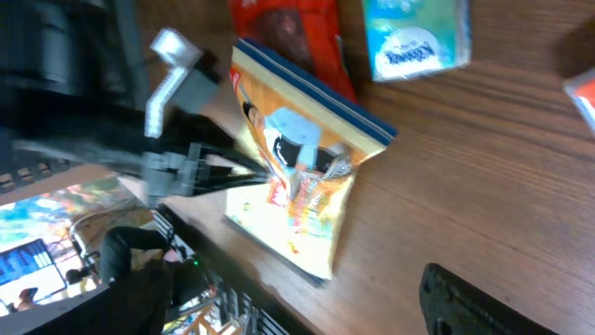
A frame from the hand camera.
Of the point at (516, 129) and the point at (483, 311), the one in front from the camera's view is the point at (483, 311).
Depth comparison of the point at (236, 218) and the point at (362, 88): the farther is the point at (236, 218).
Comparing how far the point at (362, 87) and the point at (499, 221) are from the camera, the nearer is the point at (499, 221).
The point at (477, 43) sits 17.1 centimetres from the camera.
